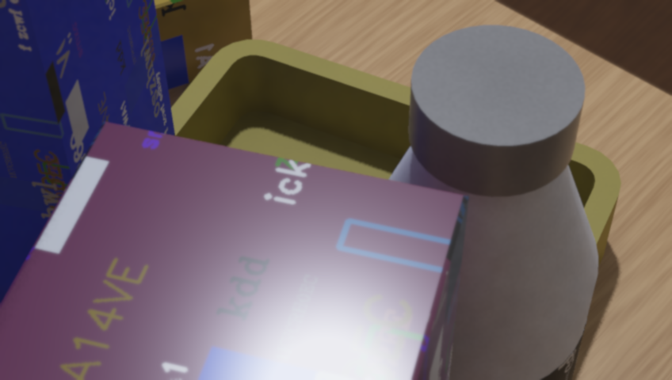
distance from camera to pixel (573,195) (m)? 0.231
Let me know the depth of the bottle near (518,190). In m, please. 0.213
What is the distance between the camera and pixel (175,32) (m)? 0.415
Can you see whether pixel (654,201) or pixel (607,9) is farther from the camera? pixel (607,9)
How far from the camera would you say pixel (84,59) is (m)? 0.235
